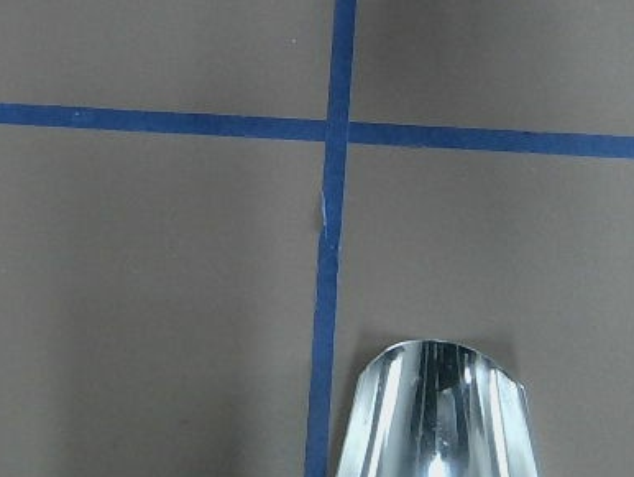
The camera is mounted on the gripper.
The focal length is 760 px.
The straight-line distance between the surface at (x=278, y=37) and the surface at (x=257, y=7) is 0.7 inches.
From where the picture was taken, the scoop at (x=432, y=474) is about 13.2 inches away.
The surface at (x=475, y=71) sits 13.6 inches from the camera.
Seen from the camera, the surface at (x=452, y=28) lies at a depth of 13.6 inches.
